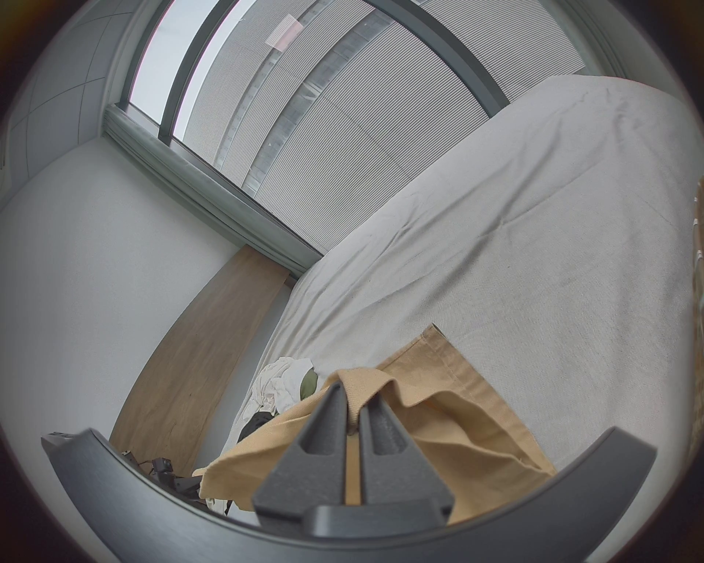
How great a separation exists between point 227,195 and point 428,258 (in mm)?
1238

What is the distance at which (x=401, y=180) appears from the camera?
0.94m

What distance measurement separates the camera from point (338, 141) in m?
0.86

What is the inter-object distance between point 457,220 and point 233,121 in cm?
136.5

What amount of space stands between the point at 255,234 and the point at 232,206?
0.23 meters

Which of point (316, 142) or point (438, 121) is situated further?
point (316, 142)

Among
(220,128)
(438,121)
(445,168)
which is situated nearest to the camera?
(445,168)

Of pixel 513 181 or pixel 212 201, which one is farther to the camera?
pixel 212 201

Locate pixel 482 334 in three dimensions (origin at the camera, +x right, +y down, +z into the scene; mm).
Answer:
(158, 63, 195)

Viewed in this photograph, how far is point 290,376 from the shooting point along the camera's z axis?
0.45 m

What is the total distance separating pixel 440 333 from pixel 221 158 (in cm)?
156.5

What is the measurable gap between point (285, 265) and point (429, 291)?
46.57 inches

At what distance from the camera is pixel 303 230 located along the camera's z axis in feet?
4.12

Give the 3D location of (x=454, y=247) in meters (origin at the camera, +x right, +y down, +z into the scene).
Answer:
(0.190, -0.062, 0.319)

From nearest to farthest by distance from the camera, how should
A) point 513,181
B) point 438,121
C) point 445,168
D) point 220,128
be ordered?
point 513,181
point 445,168
point 438,121
point 220,128

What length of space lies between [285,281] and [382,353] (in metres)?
1.21

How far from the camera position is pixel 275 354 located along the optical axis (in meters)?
0.76

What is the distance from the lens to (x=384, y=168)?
0.92m

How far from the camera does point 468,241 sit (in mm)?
301

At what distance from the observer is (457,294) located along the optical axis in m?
0.26

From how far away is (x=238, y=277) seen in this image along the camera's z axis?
1.10 metres

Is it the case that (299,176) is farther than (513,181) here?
Yes

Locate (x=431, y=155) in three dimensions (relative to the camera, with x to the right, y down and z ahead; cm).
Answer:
(41.5, -64.6, 81.9)
